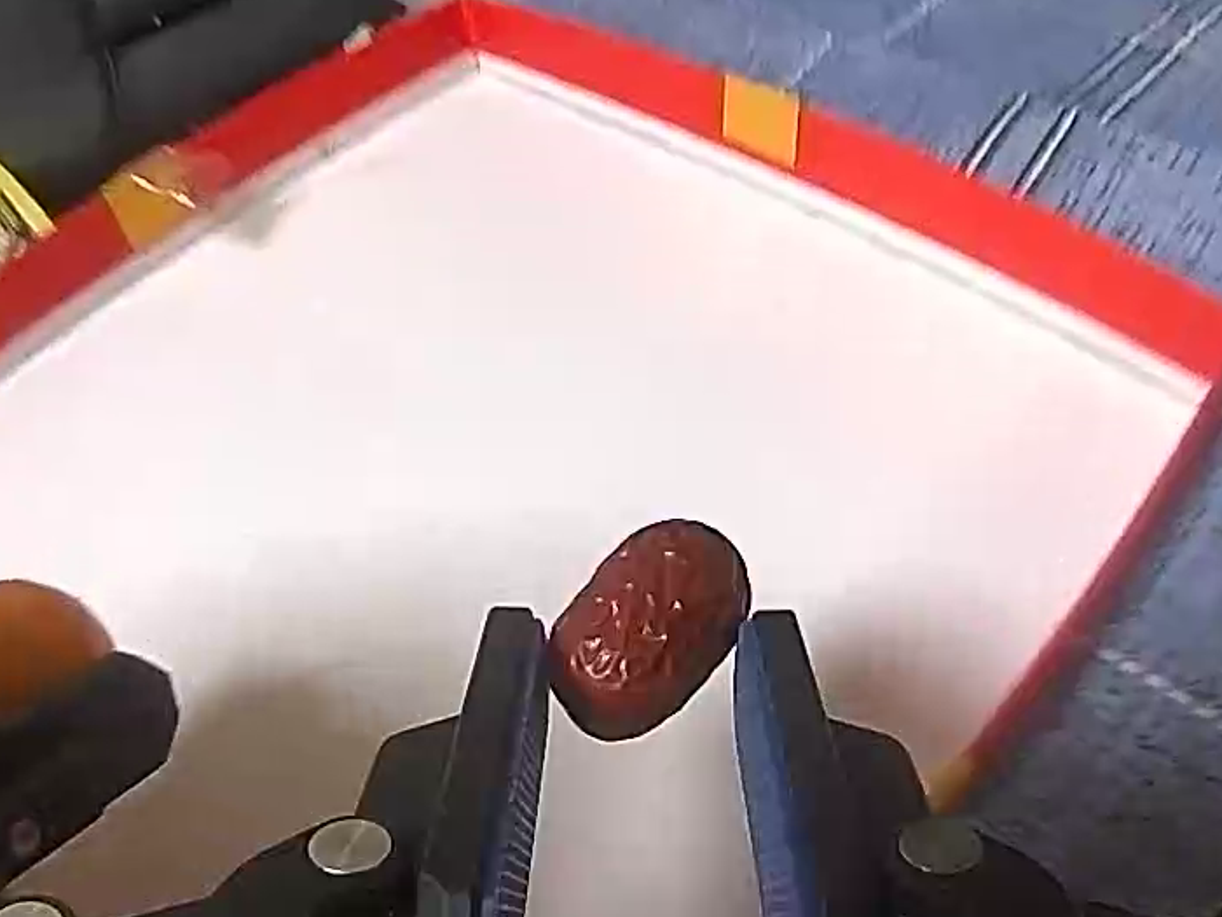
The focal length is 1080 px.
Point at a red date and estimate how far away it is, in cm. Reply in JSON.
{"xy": [653, 627], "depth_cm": 12.1}
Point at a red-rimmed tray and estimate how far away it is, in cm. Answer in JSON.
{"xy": [1016, 257], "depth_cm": 23.0}
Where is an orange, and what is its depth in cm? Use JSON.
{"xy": [13, 645], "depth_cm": 13.8}
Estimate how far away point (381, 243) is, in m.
0.288
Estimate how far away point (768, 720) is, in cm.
10.0
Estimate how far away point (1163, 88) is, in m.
0.294
